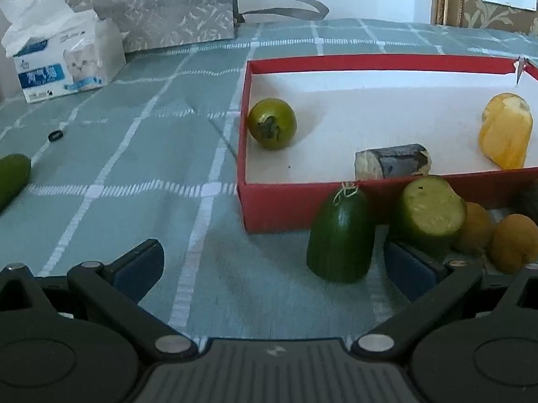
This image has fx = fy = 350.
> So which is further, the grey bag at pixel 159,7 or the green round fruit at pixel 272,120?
The grey bag.
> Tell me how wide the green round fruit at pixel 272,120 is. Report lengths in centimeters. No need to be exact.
4 cm.
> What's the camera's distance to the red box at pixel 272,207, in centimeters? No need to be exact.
17 cm.
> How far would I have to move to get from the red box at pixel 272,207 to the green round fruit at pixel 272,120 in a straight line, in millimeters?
77 mm.
